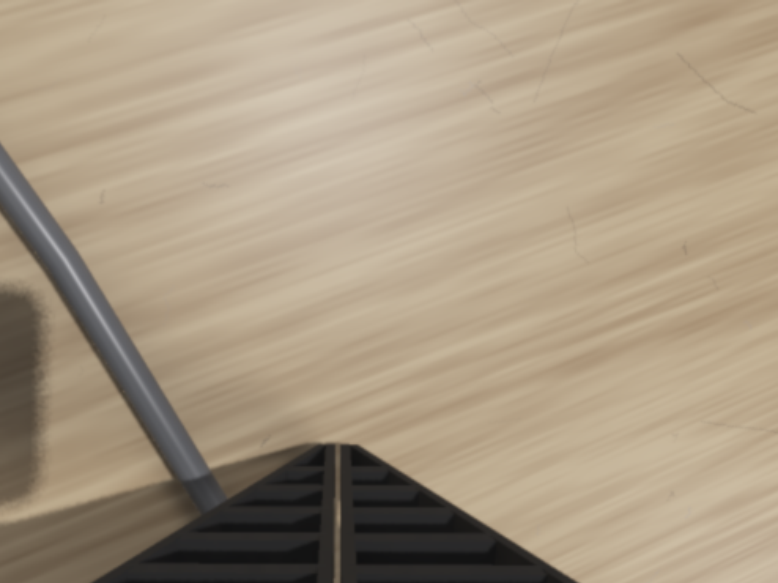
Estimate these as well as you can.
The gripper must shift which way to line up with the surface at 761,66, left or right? right
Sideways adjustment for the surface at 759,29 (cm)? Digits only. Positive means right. 7.8
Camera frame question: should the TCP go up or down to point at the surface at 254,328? up
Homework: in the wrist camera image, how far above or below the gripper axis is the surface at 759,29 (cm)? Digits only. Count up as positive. 6.8
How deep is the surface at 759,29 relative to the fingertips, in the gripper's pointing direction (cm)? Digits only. 4.0
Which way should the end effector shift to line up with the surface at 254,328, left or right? left
